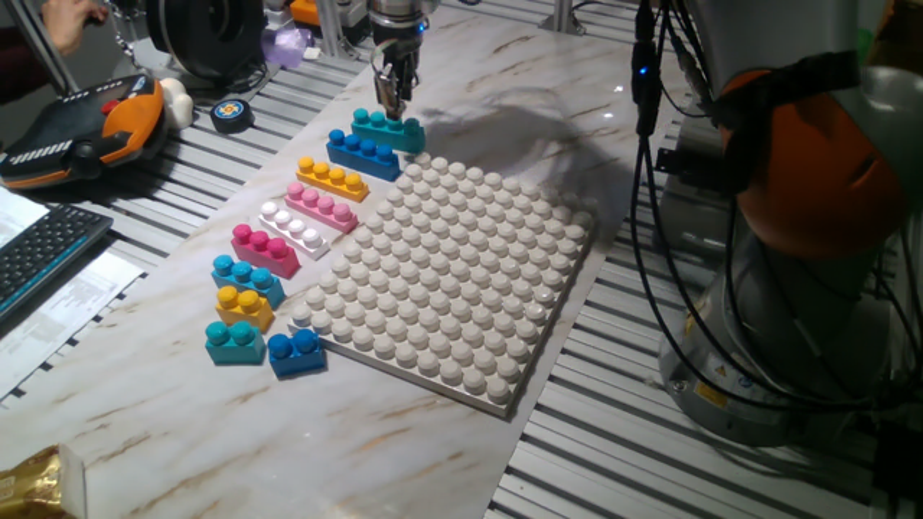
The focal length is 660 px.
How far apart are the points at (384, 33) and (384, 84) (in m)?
0.071
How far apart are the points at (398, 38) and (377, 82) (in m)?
0.073
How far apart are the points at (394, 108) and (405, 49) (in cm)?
10.7
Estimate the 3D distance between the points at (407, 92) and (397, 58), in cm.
12.1
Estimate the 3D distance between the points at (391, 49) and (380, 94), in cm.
7.0
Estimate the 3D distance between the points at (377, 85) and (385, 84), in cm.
1.7
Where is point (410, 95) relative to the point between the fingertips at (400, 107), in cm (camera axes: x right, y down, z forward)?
1.6, -2.2, 1.1
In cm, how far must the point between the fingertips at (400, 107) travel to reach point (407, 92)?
3.0
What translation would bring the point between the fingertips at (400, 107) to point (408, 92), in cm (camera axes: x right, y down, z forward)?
1.4, -2.6, 0.8
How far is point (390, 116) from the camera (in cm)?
105.9
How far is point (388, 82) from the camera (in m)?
0.974
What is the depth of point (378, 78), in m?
0.976
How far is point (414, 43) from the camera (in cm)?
96.9
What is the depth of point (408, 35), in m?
0.952
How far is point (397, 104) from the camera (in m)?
1.045
